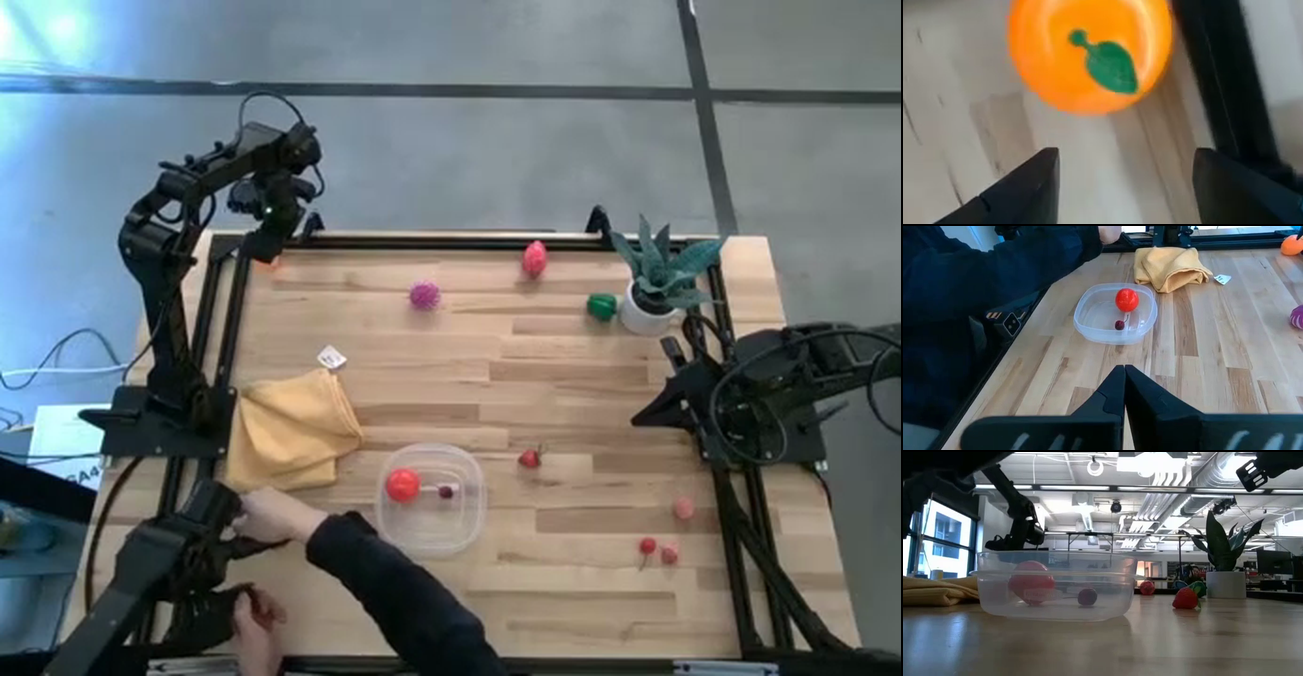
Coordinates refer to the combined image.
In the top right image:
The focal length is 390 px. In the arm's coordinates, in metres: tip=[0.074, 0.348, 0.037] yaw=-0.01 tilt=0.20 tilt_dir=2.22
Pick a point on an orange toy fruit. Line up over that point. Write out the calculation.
Orange toy fruit: pixel (1090, 28)
Going straight down, the gripper lands at: (1139, 126)
Offset right in the image ~ -0.012 m
Offset up in the image ~ 0.039 m
Image right, in the arm's axes = (cos(yaw), sin(yaw)) = (cos(-0.01), sin(-0.01)) = (1.000, -0.010)
Image up, in the arm's axes = (-sin(yaw), cos(yaw)) = (0.010, 1.000)
Move = offset right * image right + offset up * image up = -0.012 * (1.000, -0.010) + 0.039 * (0.010, 1.000) = (-0.012, 0.039) m
New position = tip + move = (0.074, 0.348) + (-0.012, 0.039) = (0.062, 0.387) m
Length of the move = sqrt((-0.012)**2 + 0.039**2) = 0.041 m
Lined up already (within 0.02 m)? 0.041 >= 0.02, so no
